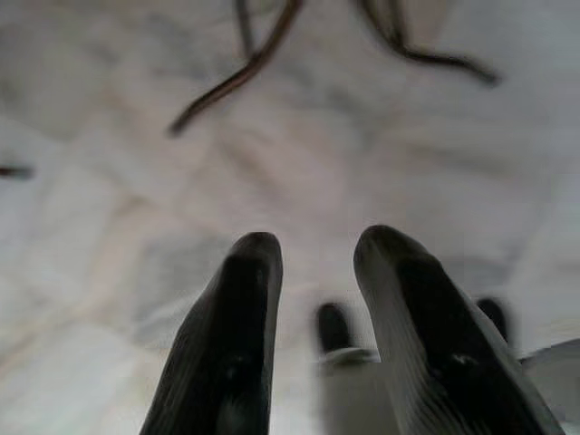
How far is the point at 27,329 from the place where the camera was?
2.442 ft

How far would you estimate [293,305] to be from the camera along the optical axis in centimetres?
66.6

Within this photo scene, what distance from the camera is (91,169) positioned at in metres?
0.777

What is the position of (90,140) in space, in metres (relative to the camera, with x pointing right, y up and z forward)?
(-0.435, 0.169, 0.783)

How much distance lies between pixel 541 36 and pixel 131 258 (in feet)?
3.281

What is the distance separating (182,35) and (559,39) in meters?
0.826

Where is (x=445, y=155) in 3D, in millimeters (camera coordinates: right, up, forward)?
(312, 132, 762)

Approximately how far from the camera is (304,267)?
0.687 m

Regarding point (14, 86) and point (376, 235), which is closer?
point (376, 235)

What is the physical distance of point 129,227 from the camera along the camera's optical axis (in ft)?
2.480

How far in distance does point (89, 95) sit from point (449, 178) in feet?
2.572

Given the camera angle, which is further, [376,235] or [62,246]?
[62,246]

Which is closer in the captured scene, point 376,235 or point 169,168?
point 376,235

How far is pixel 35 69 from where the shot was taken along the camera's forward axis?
81.2 centimetres

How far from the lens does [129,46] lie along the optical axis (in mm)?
802

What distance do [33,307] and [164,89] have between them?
20.67 inches

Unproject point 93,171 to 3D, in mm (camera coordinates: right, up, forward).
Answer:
(-423, 100, 776)

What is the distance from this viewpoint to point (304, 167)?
74.8cm

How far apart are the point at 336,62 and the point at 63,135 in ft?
1.986

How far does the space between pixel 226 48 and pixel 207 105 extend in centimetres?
18.9

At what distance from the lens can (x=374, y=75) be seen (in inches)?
30.60
